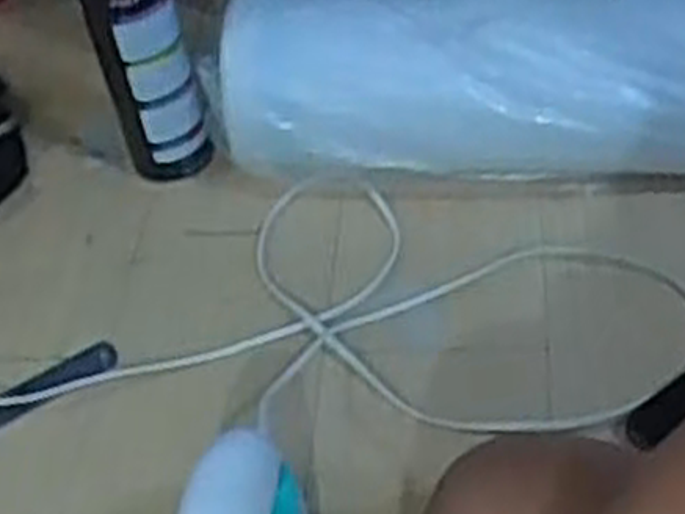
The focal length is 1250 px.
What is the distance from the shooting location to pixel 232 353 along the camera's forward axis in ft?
2.81

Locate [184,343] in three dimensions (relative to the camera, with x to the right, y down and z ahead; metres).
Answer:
(-0.108, 0.059, 0.868)

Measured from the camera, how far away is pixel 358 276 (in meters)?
0.92

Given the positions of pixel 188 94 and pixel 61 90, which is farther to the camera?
pixel 61 90

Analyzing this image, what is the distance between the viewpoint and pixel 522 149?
0.90 m

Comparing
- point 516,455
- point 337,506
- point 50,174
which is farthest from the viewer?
point 50,174

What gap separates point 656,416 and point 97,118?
1.672 feet

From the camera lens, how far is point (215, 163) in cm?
98.0

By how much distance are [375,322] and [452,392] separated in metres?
0.07

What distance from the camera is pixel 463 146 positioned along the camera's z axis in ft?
2.98

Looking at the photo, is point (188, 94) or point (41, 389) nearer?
point (41, 389)

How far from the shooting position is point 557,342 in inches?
34.34

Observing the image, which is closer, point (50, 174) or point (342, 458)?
point (342, 458)

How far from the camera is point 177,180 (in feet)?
3.21

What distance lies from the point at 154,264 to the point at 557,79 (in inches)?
12.53

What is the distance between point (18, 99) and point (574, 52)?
492 mm

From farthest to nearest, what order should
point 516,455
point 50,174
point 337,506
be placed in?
point 50,174 → point 337,506 → point 516,455

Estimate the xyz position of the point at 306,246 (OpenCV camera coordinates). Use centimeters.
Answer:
(-2.7, -0.8, 93.8)

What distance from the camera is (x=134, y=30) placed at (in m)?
0.88

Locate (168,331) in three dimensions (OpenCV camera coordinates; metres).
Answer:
(-0.119, 0.050, 0.871)

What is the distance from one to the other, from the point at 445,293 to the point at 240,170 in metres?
0.20

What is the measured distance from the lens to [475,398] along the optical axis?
2.843 feet

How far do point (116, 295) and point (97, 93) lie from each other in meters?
0.21
